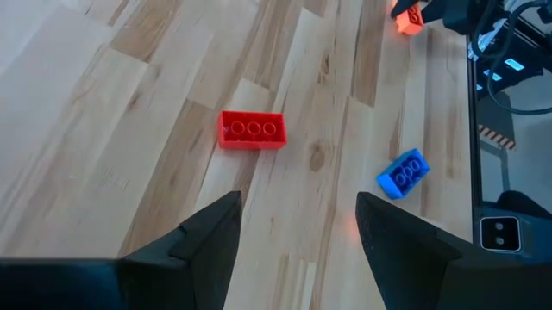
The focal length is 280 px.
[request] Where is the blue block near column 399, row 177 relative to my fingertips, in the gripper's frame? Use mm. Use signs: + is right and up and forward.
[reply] (+134, -81, +207)
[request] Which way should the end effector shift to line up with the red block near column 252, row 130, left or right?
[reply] left
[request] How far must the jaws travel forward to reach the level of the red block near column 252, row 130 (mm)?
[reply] 172
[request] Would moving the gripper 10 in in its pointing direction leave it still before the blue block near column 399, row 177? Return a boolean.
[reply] False
